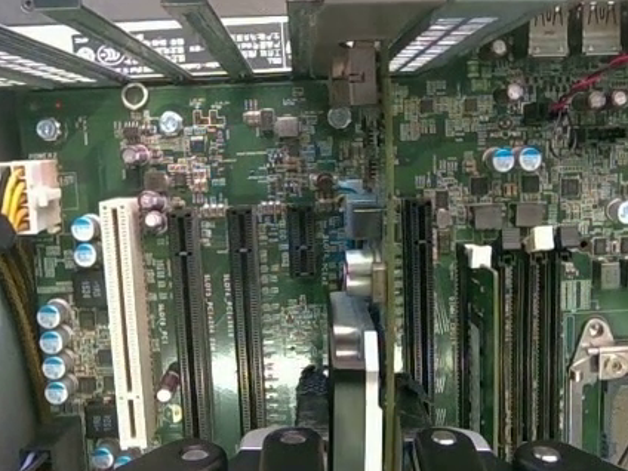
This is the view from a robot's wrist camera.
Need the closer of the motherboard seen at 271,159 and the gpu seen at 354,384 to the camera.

gpu

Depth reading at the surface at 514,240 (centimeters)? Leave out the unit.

19.4

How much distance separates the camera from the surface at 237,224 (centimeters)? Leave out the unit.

20.6

